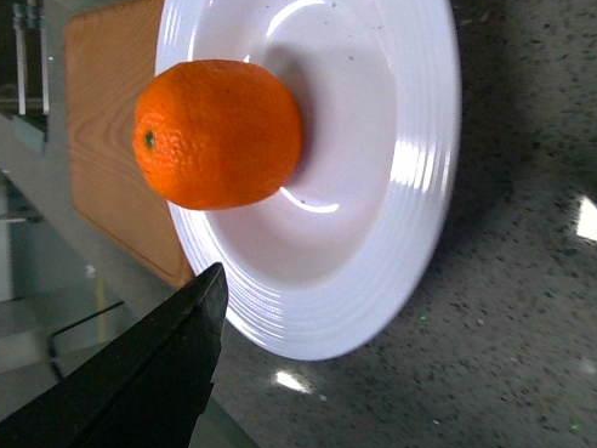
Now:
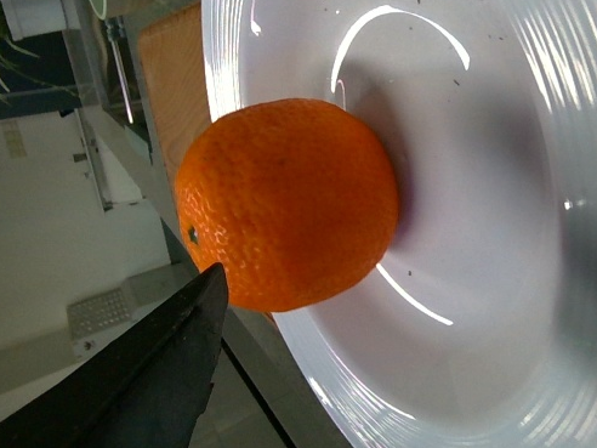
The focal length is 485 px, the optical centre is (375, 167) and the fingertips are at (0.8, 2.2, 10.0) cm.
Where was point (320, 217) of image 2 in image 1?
[250, 132]
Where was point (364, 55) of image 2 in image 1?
[290, 40]
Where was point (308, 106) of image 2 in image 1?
[247, 64]
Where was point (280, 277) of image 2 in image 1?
[215, 168]
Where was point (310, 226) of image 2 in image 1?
[241, 135]
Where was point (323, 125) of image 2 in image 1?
[257, 76]
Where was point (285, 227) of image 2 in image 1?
[225, 132]
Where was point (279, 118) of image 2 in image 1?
[227, 66]
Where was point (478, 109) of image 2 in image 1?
[362, 76]
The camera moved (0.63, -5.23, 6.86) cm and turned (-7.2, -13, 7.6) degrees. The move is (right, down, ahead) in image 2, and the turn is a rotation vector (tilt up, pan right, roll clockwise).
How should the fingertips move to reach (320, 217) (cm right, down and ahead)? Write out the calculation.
Same point in image 1: (250, 132)
Lens distortion: small
With the camera's turn undone = (250, 132) rotated by (7.2, 13, -7.6) degrees = (354, 81)
Disparity in y = 81 - 217 = -136 px
Pixels from centre = 81 - 167 = -86 px
Depth = (focal length * move down - pixels from centre * move ahead) / disparity = (485 * (-5.23) - (-86) * 6.86) / (-136) = (-2536.55 - (-589.96)) / (-136) = -1946.59 / (-136) = 14.3 cm
Right of the camera = (x - centre x) * depth / focal length = (320 - 375) * 14.3 / 485 = -1.6 cm
Down from the camera = (y - centre y) * depth / focal length = (217 - 167) * 14.3 / 485 = 1.5 cm
From the fingertips = (right, down, depth) - fingertips = (-1.6, 1.5, 14.3) - (0.8, 2.2, 10.0) = (-2.4, -0.7, 4.3) cm
Would the fingertips close on that exact spot? no
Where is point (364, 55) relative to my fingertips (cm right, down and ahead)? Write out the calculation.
Same point in image 1: (290, 40)
Lens distortion: small
With the camera's turn undone = (290, 40) rotated by (7.2, 13, -7.6) degrees = (379, -19)
Disparity in y = -19 - 55 = -74 px
Pixels from centre = -19 - 167 = -186 px
Depth = (focal length * move down - pixels from centre * move ahead) / disparity = (485 * (-5.23) - (-186) * 6.86) / (-74) = (-2536.55 - (-1275.96)) / (-74) = -1260.59 / (-74) = 17.0 cm
Right of the camera = (x - centre x) * depth / focal length = (364 - 375) * 17.0 / 485 = -0.4 cm
Down from the camera = (y - centre y) * depth / focal length = (55 - 167) * 17.0 / 485 = -3.9 cm
From the fingertips = (right, down, depth) - fingertips = (-0.4, -3.9, 17.0) - (0.8, 2.2, 10.0) = (-1.2, -6.1, 7.0) cm
Would the fingertips close on that exact spot? no
